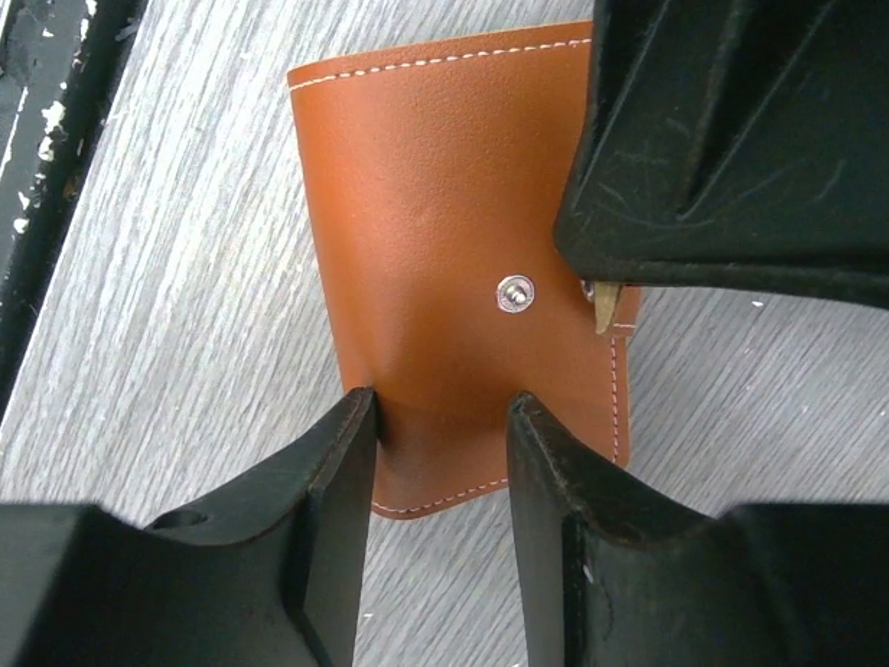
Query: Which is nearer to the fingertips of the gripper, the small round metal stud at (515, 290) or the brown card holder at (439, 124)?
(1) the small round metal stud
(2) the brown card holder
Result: (1) the small round metal stud
